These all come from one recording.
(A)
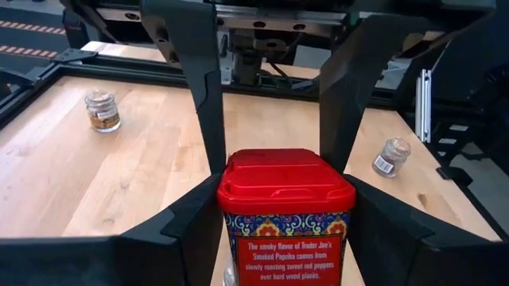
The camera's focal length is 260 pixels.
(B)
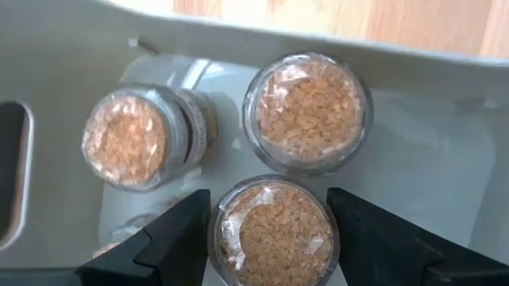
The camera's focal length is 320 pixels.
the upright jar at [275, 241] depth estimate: 8.3 cm
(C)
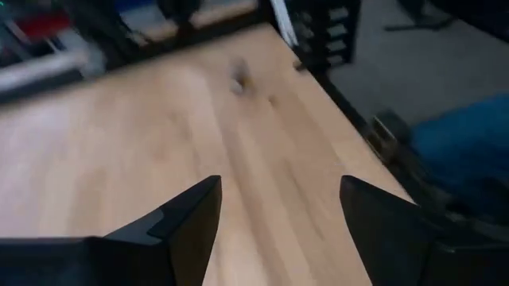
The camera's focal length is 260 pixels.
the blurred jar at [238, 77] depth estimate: 43.8 cm
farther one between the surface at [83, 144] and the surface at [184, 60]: the surface at [184, 60]
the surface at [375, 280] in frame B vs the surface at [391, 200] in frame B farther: the surface at [391, 200] in frame B
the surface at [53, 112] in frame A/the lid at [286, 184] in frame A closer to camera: the lid at [286, 184] in frame A
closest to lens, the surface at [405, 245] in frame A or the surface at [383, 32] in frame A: the surface at [405, 245] in frame A
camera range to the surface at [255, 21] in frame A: 12.3 cm
